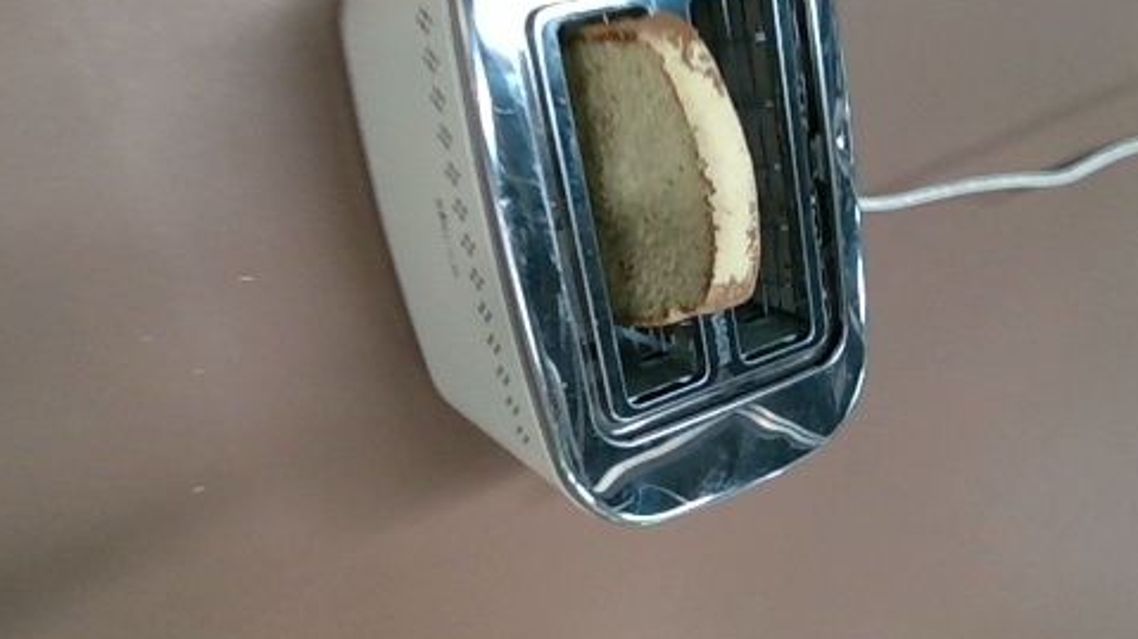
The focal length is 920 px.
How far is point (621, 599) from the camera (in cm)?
58.1
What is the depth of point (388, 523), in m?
0.505
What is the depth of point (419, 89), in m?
0.341
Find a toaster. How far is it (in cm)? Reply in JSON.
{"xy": [433, 174], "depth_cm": 35.3}
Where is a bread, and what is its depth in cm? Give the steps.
Location: (664, 172)
Edges: (640, 18), (697, 317)
Apparent size = sqrt((697 - 640)^2 + (317 - 18)^2) = 304 px
Real size ≈ 10.0 cm
Depth = focal length * real size / apparent size = 920 * 10.0 / 304 = 30.3 cm
